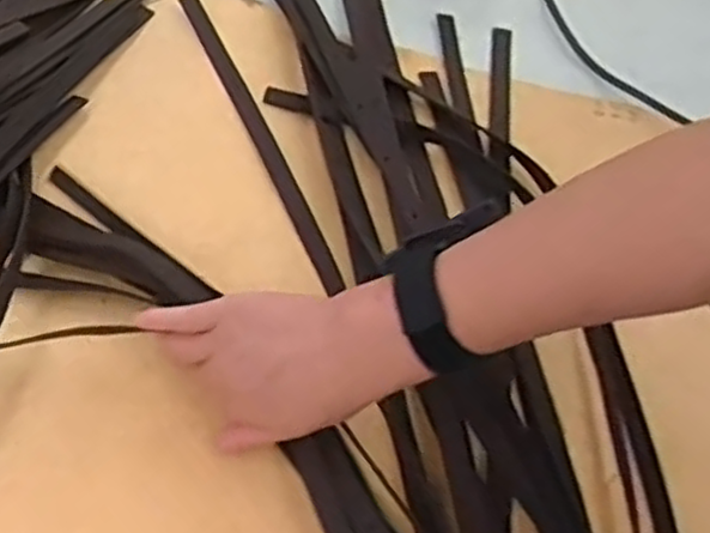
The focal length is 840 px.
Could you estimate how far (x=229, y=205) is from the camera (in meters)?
0.593

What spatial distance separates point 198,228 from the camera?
1.900 ft

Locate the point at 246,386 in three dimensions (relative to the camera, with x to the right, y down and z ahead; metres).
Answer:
(-0.062, 0.066, 0.458)

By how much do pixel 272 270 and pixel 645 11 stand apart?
39.1 cm

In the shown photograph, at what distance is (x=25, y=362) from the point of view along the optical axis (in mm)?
515

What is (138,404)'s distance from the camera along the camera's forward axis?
519 mm

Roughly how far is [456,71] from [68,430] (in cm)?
40.7

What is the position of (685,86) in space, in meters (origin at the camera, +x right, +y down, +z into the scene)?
(0.252, -0.143, 0.731)

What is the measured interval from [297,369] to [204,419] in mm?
104

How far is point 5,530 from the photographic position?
18.55 inches

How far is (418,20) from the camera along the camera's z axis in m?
0.703

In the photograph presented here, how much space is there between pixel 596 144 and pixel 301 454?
333 mm

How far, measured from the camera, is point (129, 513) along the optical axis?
1.610ft

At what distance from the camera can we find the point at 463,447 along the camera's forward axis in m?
0.537

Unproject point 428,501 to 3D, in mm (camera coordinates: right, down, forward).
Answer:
(38, 138, 515)

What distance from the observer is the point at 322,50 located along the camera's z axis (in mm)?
655
